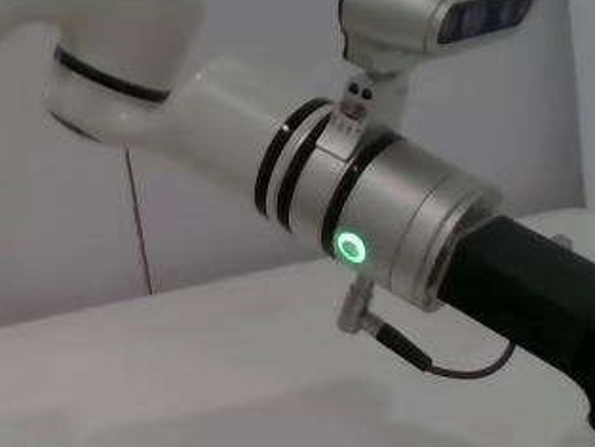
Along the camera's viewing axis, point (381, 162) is 45.9 centimetres out.
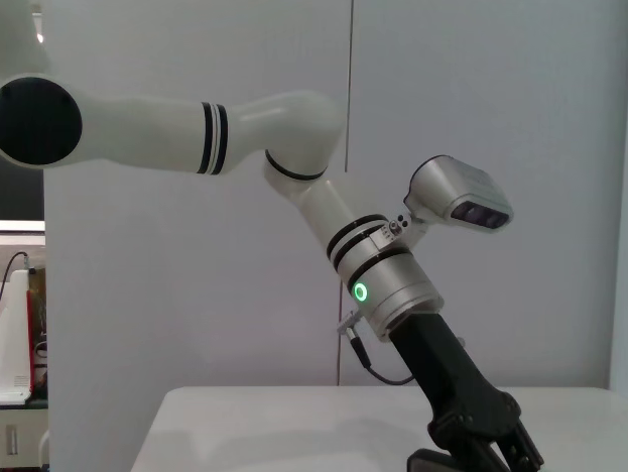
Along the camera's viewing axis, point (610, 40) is 73.4 centimetres out.
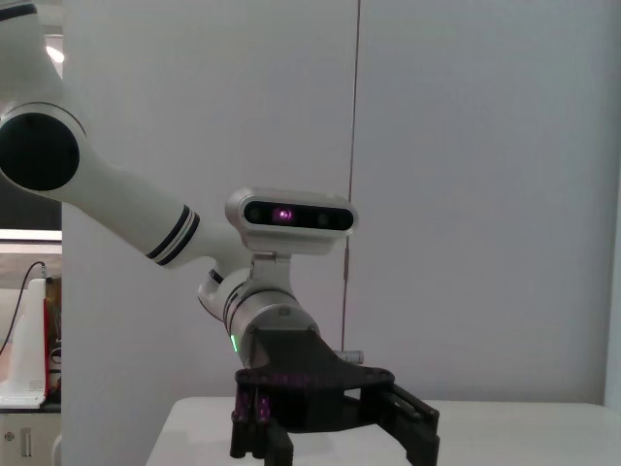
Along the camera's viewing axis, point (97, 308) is 72.6 centimetres out.
